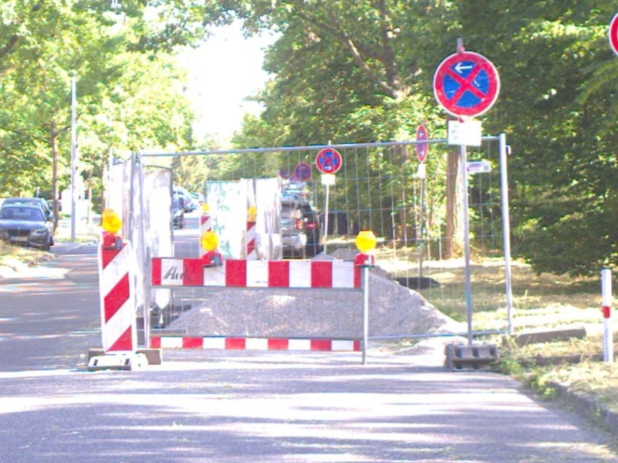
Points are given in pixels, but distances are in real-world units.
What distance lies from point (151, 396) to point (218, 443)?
3.77 meters

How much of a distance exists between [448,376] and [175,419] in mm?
5254

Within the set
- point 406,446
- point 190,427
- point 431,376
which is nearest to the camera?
point 406,446

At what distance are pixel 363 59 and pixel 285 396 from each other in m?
57.3

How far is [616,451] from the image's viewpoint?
16.0 meters

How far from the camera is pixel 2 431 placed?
56.8 feet

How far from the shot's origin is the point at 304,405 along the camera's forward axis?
750 inches

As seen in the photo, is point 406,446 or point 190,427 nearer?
point 406,446

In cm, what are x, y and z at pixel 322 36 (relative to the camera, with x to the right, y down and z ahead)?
(39, -550, 7294)

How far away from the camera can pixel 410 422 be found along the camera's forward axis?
58.3 feet

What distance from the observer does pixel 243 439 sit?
651 inches

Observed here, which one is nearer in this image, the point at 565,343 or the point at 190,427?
the point at 190,427

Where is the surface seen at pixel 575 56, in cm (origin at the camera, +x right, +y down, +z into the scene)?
(361, -236, 3517)

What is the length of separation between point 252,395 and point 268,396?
333 millimetres

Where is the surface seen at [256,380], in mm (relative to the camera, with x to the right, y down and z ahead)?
(-455, 1272, 22138)

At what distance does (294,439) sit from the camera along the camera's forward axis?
54.3 feet

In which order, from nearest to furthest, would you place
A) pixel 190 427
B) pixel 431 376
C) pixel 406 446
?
pixel 406 446, pixel 190 427, pixel 431 376

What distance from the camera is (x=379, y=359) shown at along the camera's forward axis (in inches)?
987

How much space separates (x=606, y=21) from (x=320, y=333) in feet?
18.1

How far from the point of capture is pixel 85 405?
63.0 ft

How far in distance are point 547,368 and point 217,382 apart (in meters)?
3.26

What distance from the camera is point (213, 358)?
25.0 meters
